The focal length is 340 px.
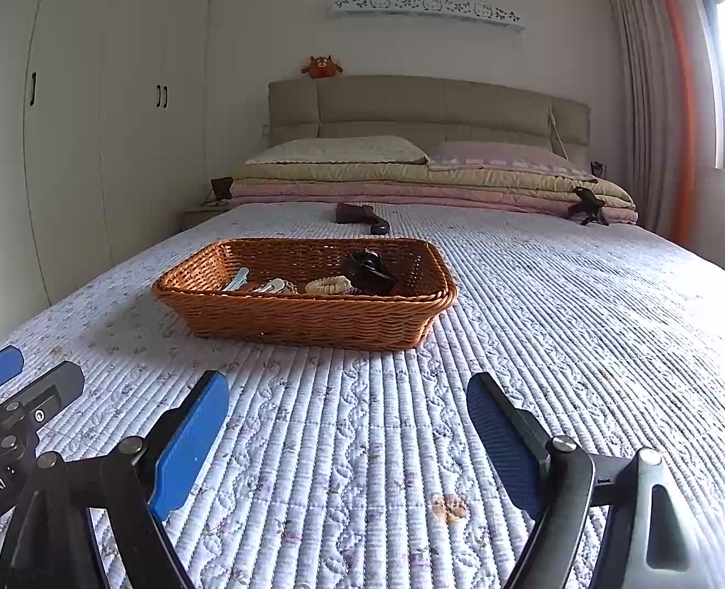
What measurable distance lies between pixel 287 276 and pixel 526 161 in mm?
1179

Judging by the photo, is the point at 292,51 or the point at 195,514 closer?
the point at 195,514

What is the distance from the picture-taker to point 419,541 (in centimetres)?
13.9

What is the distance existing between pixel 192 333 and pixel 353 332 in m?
0.176

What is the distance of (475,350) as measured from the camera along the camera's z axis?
308mm

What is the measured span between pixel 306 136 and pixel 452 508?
1.804 meters

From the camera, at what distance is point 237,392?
247mm

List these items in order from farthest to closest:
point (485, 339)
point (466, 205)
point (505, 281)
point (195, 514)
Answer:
1. point (466, 205)
2. point (505, 281)
3. point (485, 339)
4. point (195, 514)

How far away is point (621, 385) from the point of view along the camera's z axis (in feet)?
0.779

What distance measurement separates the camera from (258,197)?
1.191 m

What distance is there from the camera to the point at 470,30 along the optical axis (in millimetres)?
1453

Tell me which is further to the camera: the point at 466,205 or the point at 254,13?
the point at 254,13

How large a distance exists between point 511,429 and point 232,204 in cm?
130.9

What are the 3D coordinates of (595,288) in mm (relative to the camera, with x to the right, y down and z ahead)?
(377, -6, 452)

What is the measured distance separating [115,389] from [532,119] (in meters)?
2.046

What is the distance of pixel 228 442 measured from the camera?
0.653 feet

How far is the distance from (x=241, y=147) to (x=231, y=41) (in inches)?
29.46

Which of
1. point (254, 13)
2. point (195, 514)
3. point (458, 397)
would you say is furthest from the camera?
point (254, 13)

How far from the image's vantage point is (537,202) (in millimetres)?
1147

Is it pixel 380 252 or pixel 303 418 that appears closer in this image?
pixel 303 418

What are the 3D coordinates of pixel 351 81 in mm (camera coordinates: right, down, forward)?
(-52, -1141, 1552)

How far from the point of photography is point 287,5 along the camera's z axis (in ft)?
4.781

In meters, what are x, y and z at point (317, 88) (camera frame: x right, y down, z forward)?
(-0.234, -1.111, 1.564)
